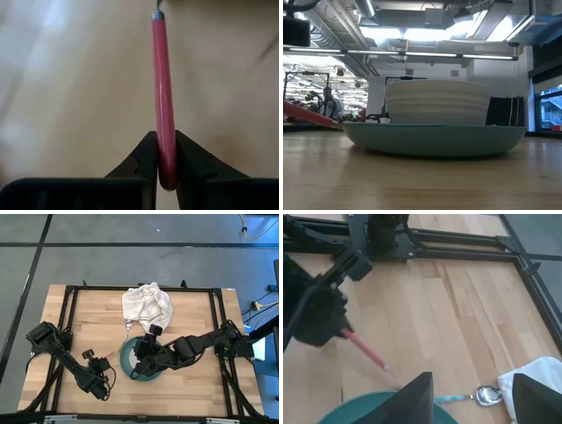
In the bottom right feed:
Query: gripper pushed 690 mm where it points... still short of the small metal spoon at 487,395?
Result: Nope
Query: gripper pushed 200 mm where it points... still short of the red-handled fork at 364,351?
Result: Yep
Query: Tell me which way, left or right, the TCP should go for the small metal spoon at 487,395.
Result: right
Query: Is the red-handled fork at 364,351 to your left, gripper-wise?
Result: Yep
